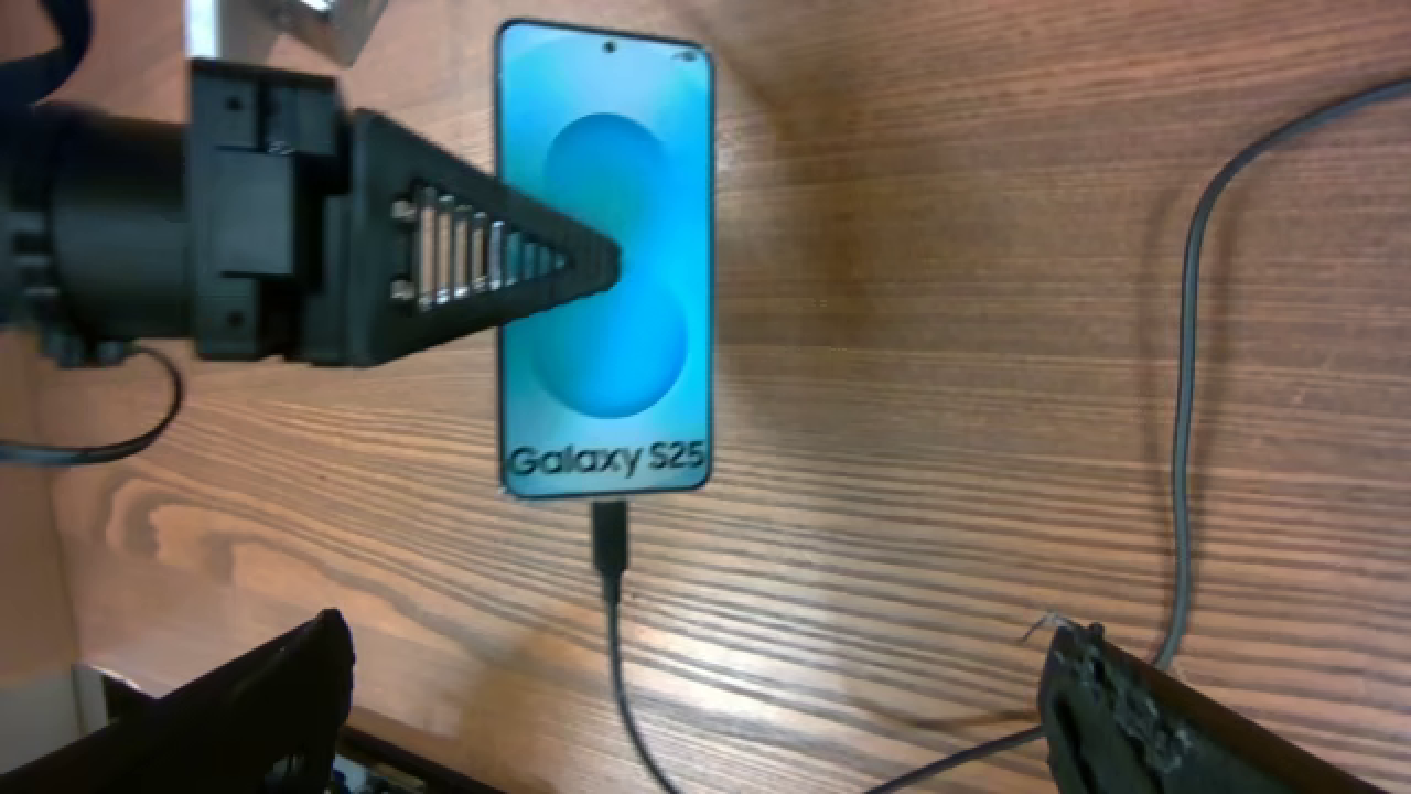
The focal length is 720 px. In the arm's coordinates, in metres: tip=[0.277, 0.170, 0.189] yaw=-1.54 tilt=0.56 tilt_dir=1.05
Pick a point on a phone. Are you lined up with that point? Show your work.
Phone: at (605, 95)
Spot straight below the gripper: (954, 420)
Error right in the picture ≈ -0.095 m
Error up in the picture ≈ 0.108 m
Picture right, in the arm's axes = (cos(yaw), sin(yaw)) = (cos(-1.54), sin(-1.54)) = (0.031, -1.000)
Picture up, in the arm's axes = (-sin(yaw), cos(yaw)) = (1.000, 0.031)
Move = error right * picture right + error up * picture up = -0.095 * (0.031, -1.000) + 0.108 * (1.000, 0.031) = (0.105, 0.098) m
Target = tip + move = (0.277, 0.170) + (0.105, 0.098) = (0.382, 0.268) m
Length of the move = sqrt(0.105^2 + 0.098^2) = 0.144 m
Lined up (within 0.02 m)? 0.144 >= 0.02, so no
